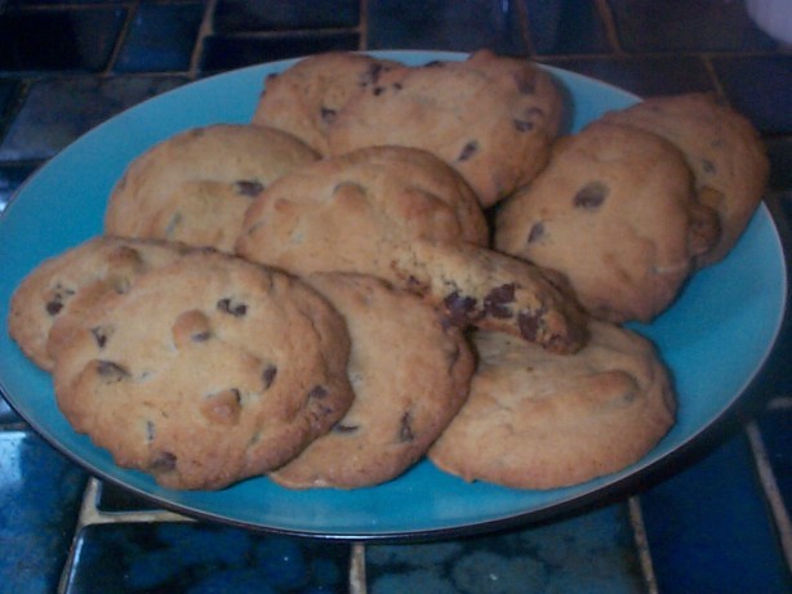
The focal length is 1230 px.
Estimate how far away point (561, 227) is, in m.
0.418
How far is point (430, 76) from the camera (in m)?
0.442
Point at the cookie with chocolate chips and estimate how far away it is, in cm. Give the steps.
Position in the image: (205, 371)
Edges: (56, 387), (347, 356)
Apparent size = sqrt((347 - 56)^2 + (387 - 356)^2) = 293 px
Physical size: about 8.7 cm
Depth = focal length * physical size / apparent size = 1230 * 8.7 / 293 = 36.5 cm
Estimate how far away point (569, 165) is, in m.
0.428
